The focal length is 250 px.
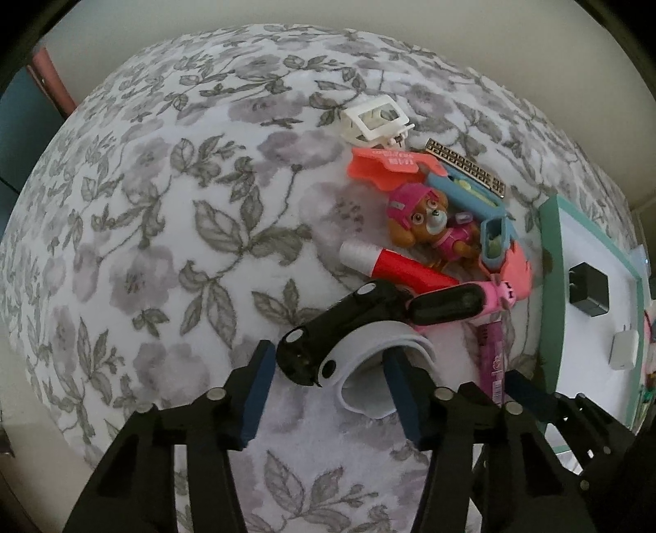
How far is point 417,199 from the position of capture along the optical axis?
135 millimetres

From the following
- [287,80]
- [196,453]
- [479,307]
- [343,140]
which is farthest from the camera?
[287,80]

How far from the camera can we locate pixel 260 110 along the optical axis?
0.19m

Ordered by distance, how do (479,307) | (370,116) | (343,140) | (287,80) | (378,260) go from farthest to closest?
1. (287,80)
2. (343,140)
3. (370,116)
4. (378,260)
5. (479,307)

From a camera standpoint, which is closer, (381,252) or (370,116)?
(381,252)

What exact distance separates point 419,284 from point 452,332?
0.160 feet

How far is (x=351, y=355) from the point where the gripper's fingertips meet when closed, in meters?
0.03

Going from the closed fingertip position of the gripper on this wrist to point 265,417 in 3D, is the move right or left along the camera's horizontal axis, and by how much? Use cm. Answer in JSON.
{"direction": "left", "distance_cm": 3.8}

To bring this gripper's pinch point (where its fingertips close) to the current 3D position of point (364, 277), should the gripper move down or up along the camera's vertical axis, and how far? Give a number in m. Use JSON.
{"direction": "up", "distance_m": 0.038}

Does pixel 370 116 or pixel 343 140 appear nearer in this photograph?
pixel 370 116

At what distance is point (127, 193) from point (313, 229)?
0.19m

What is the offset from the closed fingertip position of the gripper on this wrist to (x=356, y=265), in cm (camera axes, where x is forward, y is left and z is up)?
(2.3, -1.8, 4.5)

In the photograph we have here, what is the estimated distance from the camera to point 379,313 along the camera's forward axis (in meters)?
0.13

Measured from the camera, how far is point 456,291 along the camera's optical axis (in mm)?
113

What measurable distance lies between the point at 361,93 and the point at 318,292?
20.8 cm

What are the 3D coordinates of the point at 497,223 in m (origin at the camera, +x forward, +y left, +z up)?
(0.127, -0.105, 0.036)

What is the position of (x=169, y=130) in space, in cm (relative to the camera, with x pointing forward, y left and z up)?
(19.2, 16.7, 15.9)

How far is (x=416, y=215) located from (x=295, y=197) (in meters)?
0.09

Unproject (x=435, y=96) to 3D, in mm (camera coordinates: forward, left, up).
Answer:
(211, -124, 211)

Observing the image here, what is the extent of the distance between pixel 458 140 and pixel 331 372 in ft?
0.77

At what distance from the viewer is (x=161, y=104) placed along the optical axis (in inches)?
8.21

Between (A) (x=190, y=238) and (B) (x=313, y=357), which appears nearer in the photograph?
(B) (x=313, y=357)

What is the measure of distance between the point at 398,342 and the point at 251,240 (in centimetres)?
11.5

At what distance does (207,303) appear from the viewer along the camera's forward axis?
153 mm

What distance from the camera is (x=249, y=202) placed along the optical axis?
0.17 m

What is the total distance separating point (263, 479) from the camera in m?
0.13

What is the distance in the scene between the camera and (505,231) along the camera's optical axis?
0.12 meters
